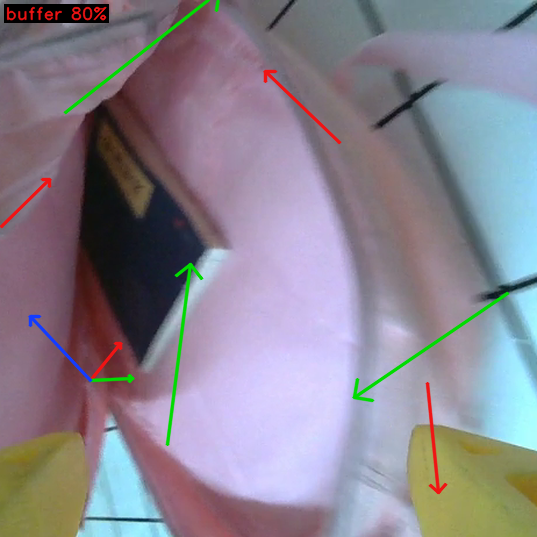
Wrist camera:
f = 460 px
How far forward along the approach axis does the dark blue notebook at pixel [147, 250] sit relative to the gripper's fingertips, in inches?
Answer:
approximately 8.5 inches
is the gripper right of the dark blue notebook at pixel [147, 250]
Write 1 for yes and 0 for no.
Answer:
1
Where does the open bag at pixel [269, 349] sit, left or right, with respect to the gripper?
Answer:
right
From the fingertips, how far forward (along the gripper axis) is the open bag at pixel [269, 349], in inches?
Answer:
approximately 6.0 inches
